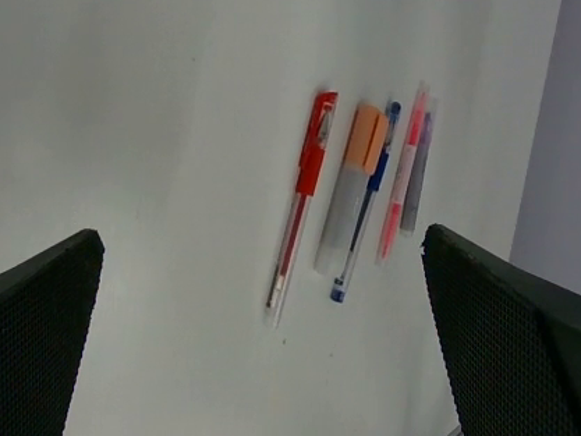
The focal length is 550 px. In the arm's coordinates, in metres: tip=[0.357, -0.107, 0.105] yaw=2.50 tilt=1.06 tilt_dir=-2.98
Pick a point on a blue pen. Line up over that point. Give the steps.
Blue pen: pixel (342, 286)
Where the gripper would land: (62, 188)
Offset right in the image ~ 0.210 m
Offset up in the image ~ -0.112 m
Image right, in the arm's axes = (cos(yaw), sin(yaw)) = (cos(2.50), sin(2.50)) = (-0.801, 0.598)
Image up, in the arm's axes = (-sin(yaw), cos(yaw)) = (-0.598, -0.801)
Move = offset right * image right + offset up * image up = 0.210 * (-0.801, 0.598) + (-0.112) * (-0.598, -0.801) = (-0.101, 0.215) m
Target = tip + move = (0.357, -0.107) + (-0.101, 0.215) = (0.256, 0.108) m
Length of the move = sqrt((-0.101)**2 + 0.215**2) = 0.238 m
Lined up before the move (within 0.02 m)? 0.238 >= 0.02, so no
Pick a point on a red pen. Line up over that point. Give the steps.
Red pen: pixel (326, 102)
Where the gripper would land: (62, 188)
Offset right in the image ~ 0.175 m
Offset up in the image ~ 0.022 m
Image right, in the arm's axes = (cos(yaw), sin(yaw)) = (cos(2.50), sin(2.50)) = (-0.801, 0.598)
Image up, in the arm's axes = (-sin(yaw), cos(yaw)) = (-0.598, -0.801)
Move = offset right * image right + offset up * image up = 0.175 * (-0.801, 0.598) + 0.022 * (-0.598, -0.801) = (-0.153, 0.087) m
Target = tip + move = (0.357, -0.107) + (-0.153, 0.087) = (0.204, -0.020) m
Length of the move = sqrt((-0.153)**2 + 0.087**2) = 0.176 m
Lined up before the move (within 0.02 m)? 0.176 >= 0.02, so no
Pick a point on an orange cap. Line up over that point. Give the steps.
Orange cap: pixel (369, 126)
Where the gripper would land: (62, 188)
Offset right in the image ~ 0.219 m
Offset up in the image ~ 0.004 m
Image right, in the arm's axes = (cos(yaw), sin(yaw)) = (cos(2.50), sin(2.50)) = (-0.801, 0.598)
Image up, in the arm's axes = (-sin(yaw), cos(yaw)) = (-0.598, -0.801)
Move = offset right * image right + offset up * image up = 0.219 * (-0.801, 0.598) + 0.004 * (-0.598, -0.801) = (-0.178, 0.128) m
Target = tip + move = (0.357, -0.107) + (-0.178, 0.128) = (0.179, 0.021) m
Length of the move = sqrt((-0.178)**2 + 0.128**2) = 0.219 m
Lined up before the move (within 0.02 m)? 0.219 >= 0.02, so no
